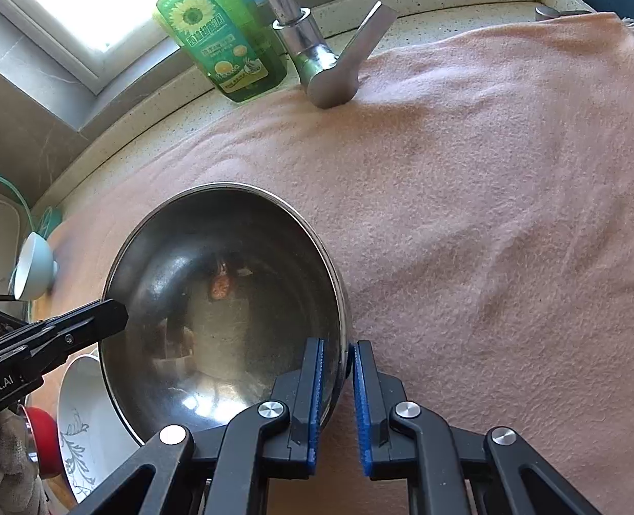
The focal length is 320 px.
The distance from the camera to point (188, 210) is 6.4 inches.
Relative to the camera, point (579, 169) sits at a depth of 6.0 inches.
From the lens, point (442, 47) is about 8.9 inches away.
Point (501, 298) has a depth from the camera of 6.1 inches.
The distance between the lens and point (512, 207) is 6.5 inches.
The camera sees point (215, 32) at a depth of 10.1 inches.
Seen from the camera, point (95, 455) lies at a depth of 7.9 inches.
